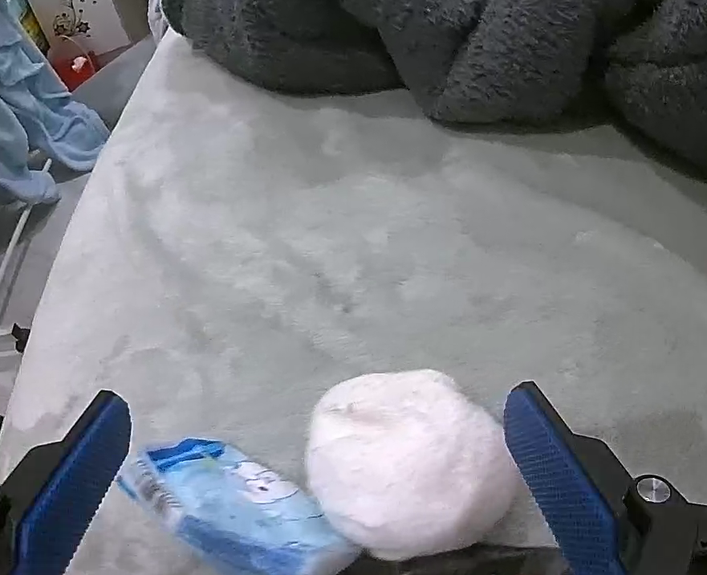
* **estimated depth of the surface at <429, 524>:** 0.121 meters.
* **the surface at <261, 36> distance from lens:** 0.294 meters.
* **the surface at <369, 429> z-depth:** 0.142 meters.
